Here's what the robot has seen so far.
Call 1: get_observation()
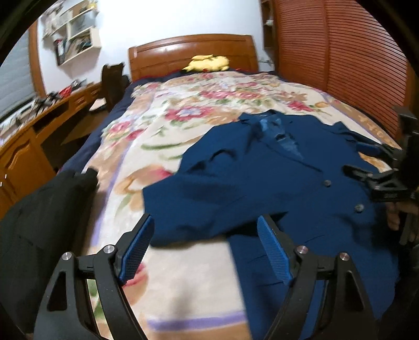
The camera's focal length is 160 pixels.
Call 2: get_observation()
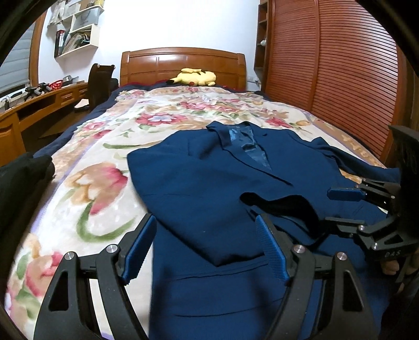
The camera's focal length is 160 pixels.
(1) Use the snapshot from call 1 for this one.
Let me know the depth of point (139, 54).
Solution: 49.2in
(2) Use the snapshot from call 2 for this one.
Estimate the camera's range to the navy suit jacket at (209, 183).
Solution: 9.0in
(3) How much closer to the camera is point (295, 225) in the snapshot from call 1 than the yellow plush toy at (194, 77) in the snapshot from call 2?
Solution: 45.3in
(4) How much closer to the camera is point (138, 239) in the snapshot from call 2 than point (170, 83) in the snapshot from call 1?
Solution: 43.7in
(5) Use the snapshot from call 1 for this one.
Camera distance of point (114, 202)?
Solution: 11.2in
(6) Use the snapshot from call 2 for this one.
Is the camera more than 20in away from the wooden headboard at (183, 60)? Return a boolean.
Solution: true
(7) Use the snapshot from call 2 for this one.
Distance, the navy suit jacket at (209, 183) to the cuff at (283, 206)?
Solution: 4.2in
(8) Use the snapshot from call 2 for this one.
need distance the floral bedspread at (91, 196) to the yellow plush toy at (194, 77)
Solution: 59.2in
